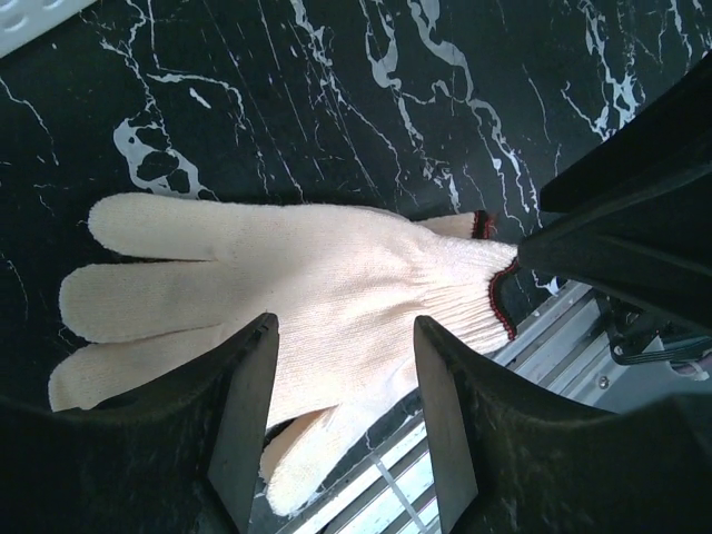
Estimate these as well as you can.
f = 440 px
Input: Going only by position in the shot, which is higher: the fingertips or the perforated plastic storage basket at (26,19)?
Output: The perforated plastic storage basket at (26,19)
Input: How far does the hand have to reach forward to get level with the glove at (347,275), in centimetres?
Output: 4.9 centimetres
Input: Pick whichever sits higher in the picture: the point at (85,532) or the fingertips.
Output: The fingertips
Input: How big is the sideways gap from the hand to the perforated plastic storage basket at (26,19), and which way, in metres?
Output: Left by 0.117 metres
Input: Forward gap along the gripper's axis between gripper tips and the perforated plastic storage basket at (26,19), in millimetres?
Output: 89 millimetres
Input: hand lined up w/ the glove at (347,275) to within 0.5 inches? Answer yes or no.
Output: No
